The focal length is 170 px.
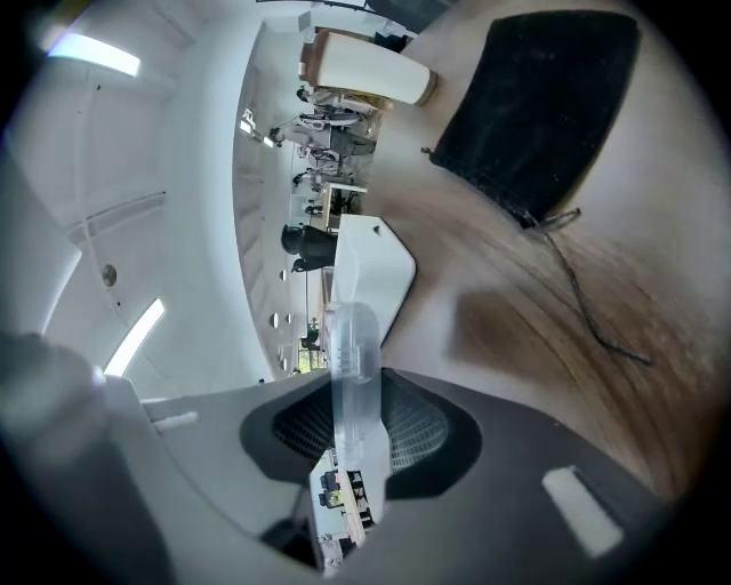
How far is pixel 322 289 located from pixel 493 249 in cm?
241.8

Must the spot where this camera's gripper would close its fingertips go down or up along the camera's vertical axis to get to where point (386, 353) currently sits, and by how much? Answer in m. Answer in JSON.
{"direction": "down", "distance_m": 0.079}

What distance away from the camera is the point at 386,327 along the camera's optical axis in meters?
0.306

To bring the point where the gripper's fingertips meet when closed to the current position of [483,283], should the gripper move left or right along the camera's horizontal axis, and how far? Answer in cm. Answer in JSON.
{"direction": "right", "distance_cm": 11.3}

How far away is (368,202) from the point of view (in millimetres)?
467

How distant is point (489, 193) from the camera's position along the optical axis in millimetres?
111

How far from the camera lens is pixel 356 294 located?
242 millimetres

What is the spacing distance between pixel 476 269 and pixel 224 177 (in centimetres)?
312.3

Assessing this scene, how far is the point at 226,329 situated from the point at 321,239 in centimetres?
348.8

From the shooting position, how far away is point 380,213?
0.379m

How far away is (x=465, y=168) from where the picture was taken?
0.129 metres

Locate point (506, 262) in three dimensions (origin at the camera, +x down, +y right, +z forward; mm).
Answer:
(-21, 114, 117)

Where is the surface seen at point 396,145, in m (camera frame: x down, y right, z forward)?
(-0.287, 0.062, 0.289)

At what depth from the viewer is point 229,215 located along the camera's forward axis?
2.117 meters

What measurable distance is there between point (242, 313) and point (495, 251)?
13.238 ft

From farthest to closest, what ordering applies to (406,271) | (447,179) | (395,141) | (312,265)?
(312,265) → (395,141) → (406,271) → (447,179)

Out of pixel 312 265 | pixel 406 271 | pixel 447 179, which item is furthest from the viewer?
pixel 312 265

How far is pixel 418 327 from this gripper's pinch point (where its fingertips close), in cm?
15.2

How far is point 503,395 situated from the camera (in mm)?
107

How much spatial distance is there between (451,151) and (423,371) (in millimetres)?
268

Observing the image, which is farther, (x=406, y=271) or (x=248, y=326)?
(x=248, y=326)

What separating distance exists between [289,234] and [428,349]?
1.416 m

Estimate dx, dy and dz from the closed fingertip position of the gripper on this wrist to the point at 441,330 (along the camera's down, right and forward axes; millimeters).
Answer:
(-2, 95, 84)

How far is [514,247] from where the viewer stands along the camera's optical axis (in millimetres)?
109

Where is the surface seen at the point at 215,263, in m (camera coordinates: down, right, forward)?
(-0.423, -2.615, 2.418)

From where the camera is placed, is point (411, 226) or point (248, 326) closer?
point (411, 226)

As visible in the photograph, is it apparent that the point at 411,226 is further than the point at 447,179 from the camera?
Yes
